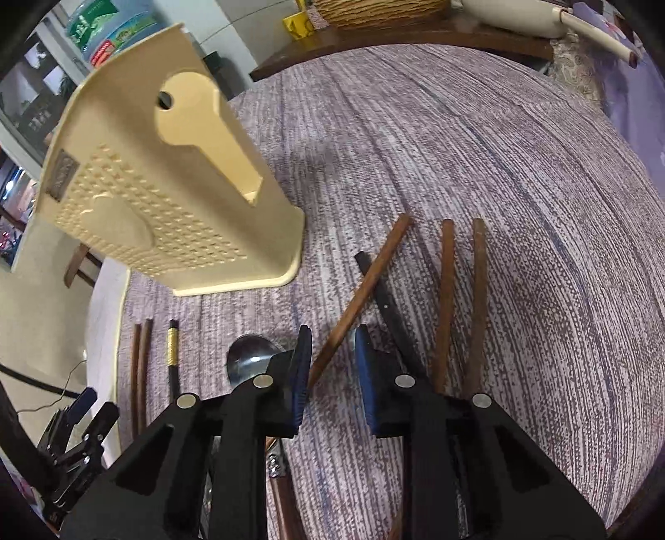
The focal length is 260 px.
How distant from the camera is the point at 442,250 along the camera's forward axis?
0.14 metres

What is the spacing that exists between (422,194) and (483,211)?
42mm

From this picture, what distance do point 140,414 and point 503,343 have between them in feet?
0.94

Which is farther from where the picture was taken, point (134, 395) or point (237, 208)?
point (134, 395)

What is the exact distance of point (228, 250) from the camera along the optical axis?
130 mm

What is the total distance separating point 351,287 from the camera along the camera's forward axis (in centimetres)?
14.6

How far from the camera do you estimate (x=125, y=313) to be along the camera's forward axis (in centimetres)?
22.9

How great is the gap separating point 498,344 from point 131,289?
360 mm

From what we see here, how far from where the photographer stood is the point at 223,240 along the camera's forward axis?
0.12 metres

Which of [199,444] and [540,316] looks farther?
[540,316]

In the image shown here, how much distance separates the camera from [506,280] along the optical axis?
11.5 cm

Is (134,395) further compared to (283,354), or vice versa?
(134,395)

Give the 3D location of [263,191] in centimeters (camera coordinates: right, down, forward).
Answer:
(-3.9, -4.3, 13.5)

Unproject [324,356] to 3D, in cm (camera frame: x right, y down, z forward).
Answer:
(-0.5, 4.7, 13.0)

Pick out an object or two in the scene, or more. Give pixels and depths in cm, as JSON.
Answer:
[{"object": "black chopstick", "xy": [391, 307], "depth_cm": 13.1}, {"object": "slanted brown chopstick", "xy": [366, 286], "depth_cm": 13.6}]

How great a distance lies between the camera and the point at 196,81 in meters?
0.09

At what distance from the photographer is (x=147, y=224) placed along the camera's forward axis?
0.10 meters

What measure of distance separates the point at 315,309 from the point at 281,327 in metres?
0.02
